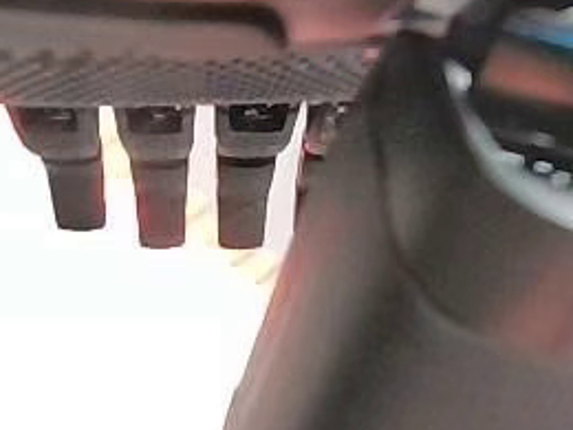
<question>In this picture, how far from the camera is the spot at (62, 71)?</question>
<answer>7.0 cm</answer>
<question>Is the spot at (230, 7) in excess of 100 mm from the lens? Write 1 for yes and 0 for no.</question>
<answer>0</answer>
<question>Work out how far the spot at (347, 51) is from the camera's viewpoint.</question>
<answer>6.3 cm</answer>
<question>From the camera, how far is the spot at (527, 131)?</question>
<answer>5.5 cm</answer>
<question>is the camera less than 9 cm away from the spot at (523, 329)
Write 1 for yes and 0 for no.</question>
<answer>1</answer>
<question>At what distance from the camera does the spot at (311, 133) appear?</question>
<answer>13.3 cm</answer>
